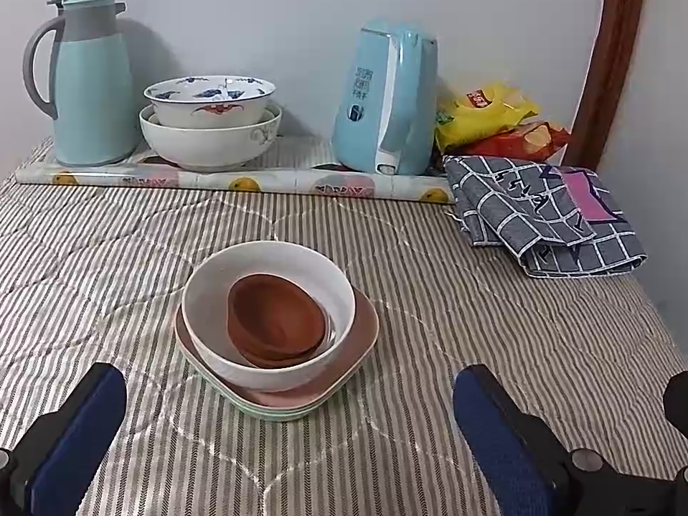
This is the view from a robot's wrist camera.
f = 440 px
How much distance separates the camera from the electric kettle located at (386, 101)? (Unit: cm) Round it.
Around 52 cm.
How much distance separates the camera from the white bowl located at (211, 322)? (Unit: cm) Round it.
Around 30 cm.
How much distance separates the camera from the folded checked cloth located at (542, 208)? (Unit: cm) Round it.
Around 50 cm.
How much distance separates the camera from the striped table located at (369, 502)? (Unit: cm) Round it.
Around 26 cm.
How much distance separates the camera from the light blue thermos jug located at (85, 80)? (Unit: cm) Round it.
Around 51 cm.
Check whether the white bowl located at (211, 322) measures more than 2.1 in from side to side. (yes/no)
Yes.
